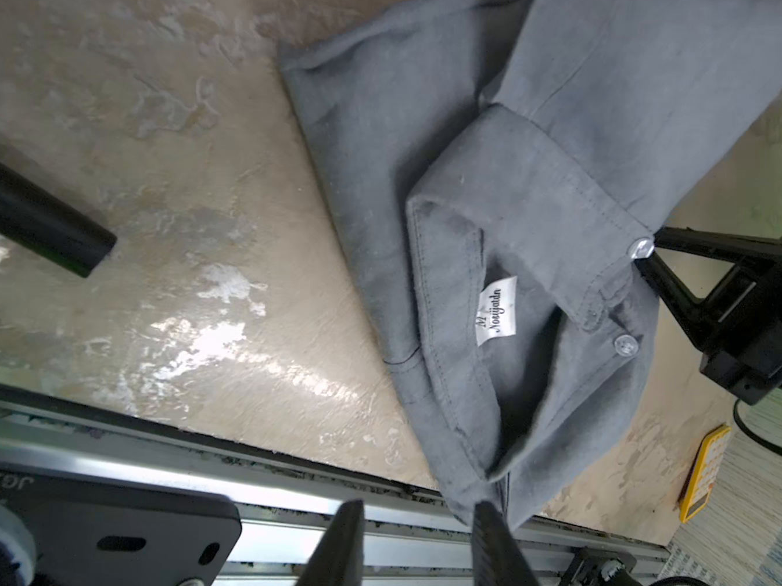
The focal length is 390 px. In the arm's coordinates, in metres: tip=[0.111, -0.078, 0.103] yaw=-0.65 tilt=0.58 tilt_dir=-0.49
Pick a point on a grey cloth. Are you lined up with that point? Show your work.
Grey cloth: pixel (518, 117)
Where the gripper would land: (290, 351)
Offset right in the picture ≈ 0.090 m
Offset up in the picture ≈ 0.088 m
Picture right, in the arm's axes = (cos(yaw), sin(yaw)) = (cos(-0.65), sin(-0.65)) = (0.796, -0.605)
Picture up, in the arm's axes = (-sin(yaw), cos(yaw)) = (0.605, 0.796)
Move = offset right · picture right + offset up · picture up = 0.090 · (0.796, -0.605) + 0.088 · (0.605, 0.796) = (0.125, 0.016) m
New position = tip + move = (0.111, -0.078) + (0.125, 0.016) = (0.236, -0.062) m
Length of the move = √(0.125² + 0.016²) = 0.126 m
Lined up (within 0.02 m)? 0.126 ≥ 0.02, so no
